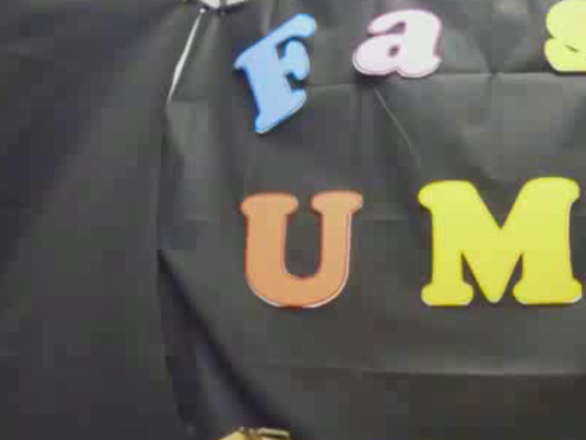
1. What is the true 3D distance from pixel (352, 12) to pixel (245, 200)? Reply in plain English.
About 654 mm apart.
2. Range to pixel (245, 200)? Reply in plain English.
1258 mm.
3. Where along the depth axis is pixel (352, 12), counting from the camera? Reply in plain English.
Its depth is about 1256 mm.
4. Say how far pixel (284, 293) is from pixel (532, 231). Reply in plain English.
The distance is about 613 mm.
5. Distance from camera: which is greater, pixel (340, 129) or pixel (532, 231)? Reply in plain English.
Pixel (340, 129), I'd say.
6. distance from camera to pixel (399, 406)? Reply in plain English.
992 mm, roughly.
